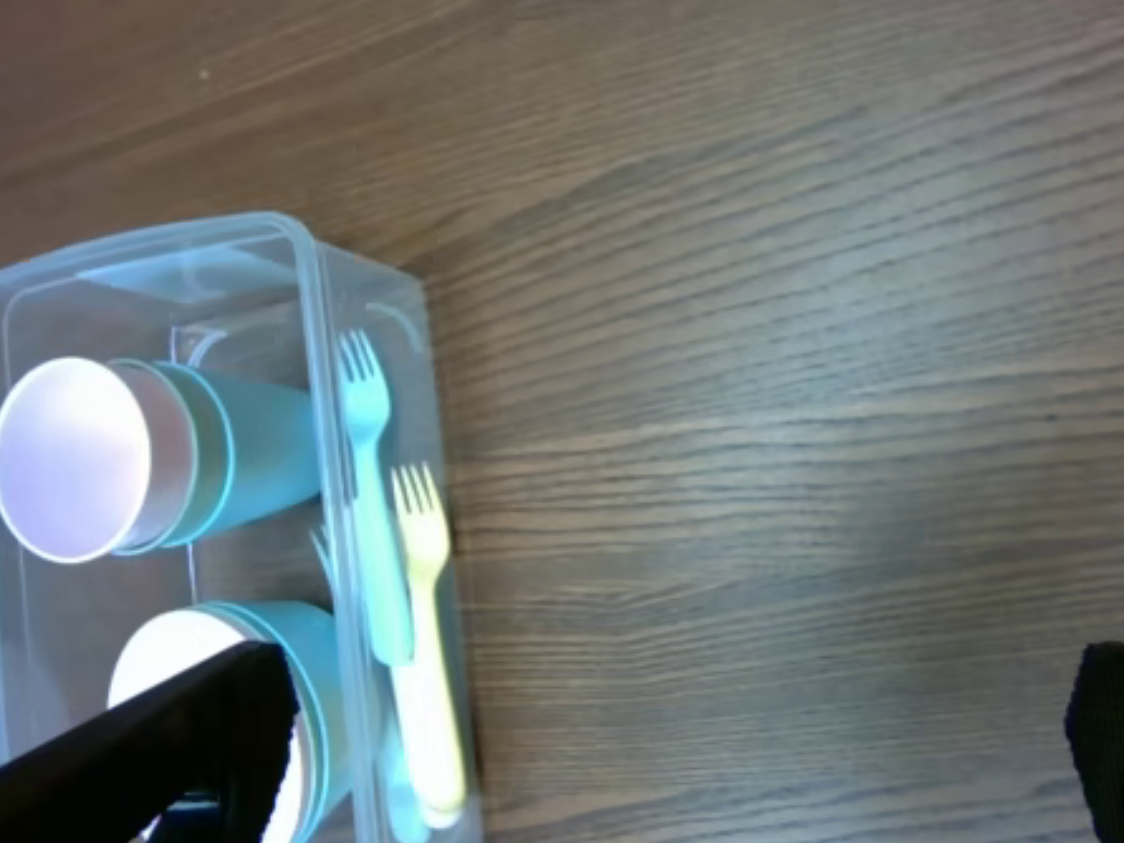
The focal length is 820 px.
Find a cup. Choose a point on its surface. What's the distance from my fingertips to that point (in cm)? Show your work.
Where the fingertips would meet: at (667, 691), depth ≈ 9.5 cm
Cup: at (89, 460), depth ≈ 29.7 cm
Ahead = object depth − fingertip depth = 29.7 − 9.5 = 20.2 cm
Right of the fingertips ≈ -21.2 cm
Down from the fingertips ≈ -0.9 cm
Distance = √(ahead² + right² + down²) = √(20.2² + (-21.2)² + (-0.9)²) = 29.3 cm
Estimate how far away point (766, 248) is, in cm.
35.6
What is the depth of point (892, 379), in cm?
34.1
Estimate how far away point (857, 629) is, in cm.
34.3
